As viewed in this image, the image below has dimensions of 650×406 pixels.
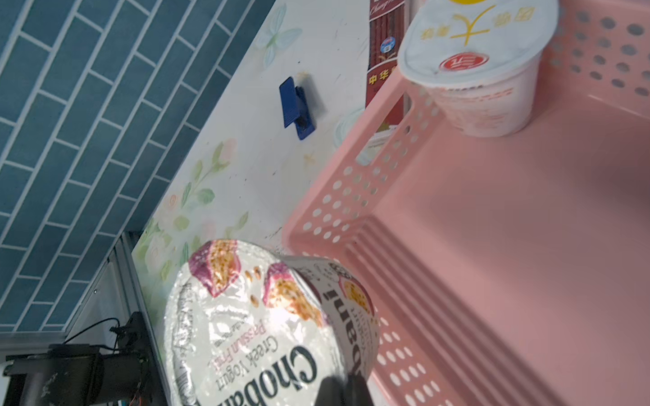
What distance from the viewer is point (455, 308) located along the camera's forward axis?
248mm

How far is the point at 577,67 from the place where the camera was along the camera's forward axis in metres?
0.221

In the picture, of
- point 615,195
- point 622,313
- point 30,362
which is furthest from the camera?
point 30,362

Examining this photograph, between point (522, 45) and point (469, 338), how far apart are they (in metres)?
0.197

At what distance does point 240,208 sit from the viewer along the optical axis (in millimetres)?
456

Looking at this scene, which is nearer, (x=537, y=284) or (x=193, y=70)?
(x=537, y=284)

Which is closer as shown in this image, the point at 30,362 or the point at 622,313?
the point at 622,313

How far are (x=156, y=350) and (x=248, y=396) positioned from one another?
0.467m

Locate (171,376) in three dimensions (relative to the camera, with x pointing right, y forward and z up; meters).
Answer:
(-0.063, 0.124, -0.067)

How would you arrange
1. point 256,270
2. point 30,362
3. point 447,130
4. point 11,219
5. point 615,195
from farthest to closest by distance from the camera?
1. point 11,219
2. point 30,362
3. point 447,130
4. point 615,195
5. point 256,270

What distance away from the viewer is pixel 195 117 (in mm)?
647

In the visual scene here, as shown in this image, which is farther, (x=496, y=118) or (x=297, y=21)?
(x=297, y=21)

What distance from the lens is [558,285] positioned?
0.210 metres

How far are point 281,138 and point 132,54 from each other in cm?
31.6

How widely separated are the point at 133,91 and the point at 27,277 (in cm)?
40.8

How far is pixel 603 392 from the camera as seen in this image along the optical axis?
0.595ft

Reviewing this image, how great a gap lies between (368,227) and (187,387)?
22.7 centimetres

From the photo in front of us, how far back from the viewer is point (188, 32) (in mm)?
568

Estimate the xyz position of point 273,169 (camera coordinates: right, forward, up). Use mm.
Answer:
(-72, 436, 43)

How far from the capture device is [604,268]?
0.198m

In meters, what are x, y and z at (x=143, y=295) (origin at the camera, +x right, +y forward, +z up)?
(-0.328, 0.556, -0.157)

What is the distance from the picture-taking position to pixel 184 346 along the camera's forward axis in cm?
12.3

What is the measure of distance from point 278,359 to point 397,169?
0.235 metres
